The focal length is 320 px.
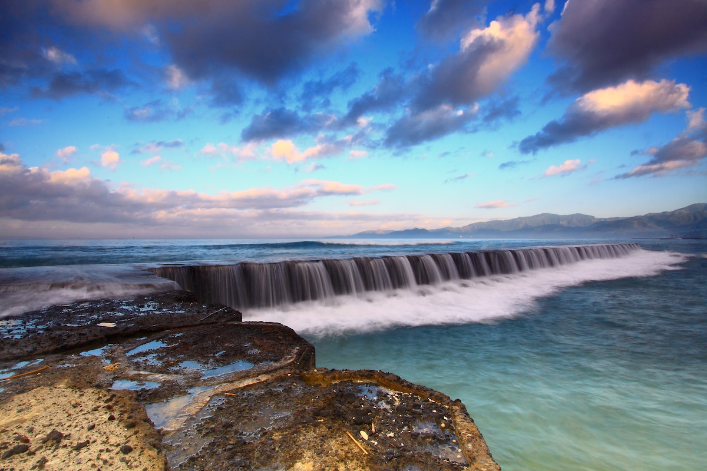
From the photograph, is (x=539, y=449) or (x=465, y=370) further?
(x=465, y=370)

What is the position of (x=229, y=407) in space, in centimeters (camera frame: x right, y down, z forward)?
(-86, 119, 226)

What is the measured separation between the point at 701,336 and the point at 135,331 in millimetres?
13255

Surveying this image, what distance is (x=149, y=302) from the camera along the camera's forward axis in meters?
5.86

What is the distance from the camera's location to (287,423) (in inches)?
81.4

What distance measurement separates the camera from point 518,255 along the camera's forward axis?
20.7 m

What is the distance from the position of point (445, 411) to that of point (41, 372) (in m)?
3.39

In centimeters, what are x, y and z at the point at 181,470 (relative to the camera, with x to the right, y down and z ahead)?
(-89, 122, 168)

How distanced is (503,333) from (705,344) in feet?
15.6

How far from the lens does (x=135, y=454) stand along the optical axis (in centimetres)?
179

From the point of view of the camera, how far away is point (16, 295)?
7.08m

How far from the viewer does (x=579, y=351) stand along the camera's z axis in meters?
7.64

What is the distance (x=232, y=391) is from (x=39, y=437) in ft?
3.55

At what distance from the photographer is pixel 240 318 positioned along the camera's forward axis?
4957mm

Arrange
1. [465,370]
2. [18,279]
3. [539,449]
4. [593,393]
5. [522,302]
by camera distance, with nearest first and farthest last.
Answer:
[539,449]
[593,393]
[465,370]
[18,279]
[522,302]

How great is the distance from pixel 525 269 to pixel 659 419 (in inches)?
674

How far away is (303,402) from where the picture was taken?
234 cm

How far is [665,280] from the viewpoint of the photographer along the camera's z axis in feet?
61.2

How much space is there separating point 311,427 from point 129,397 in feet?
4.71

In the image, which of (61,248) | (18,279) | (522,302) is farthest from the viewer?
(61,248)

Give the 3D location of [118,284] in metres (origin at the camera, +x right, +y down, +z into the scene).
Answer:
(-5.67, 1.19, 7.85)

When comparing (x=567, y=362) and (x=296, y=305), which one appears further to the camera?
(x=296, y=305)

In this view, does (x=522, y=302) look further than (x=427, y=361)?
Yes
